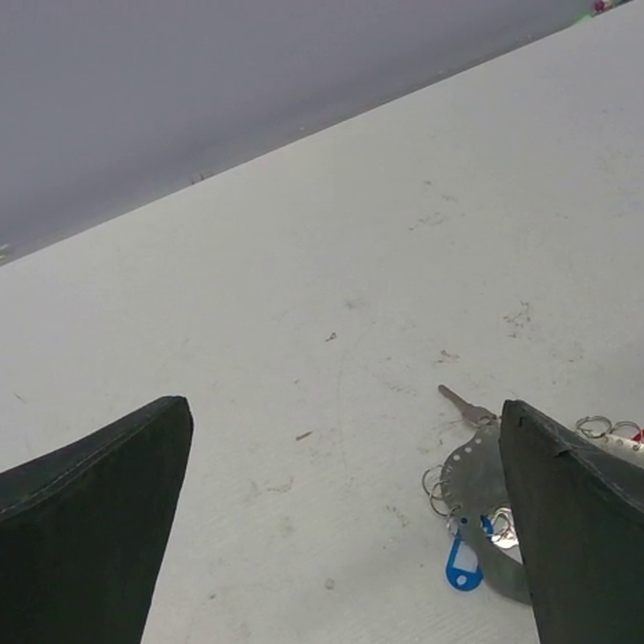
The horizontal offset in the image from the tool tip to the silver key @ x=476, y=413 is 85 mm right.
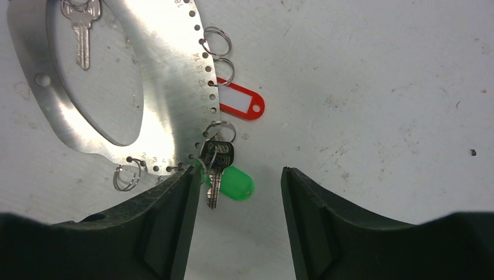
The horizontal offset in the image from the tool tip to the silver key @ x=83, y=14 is 107 mm left.
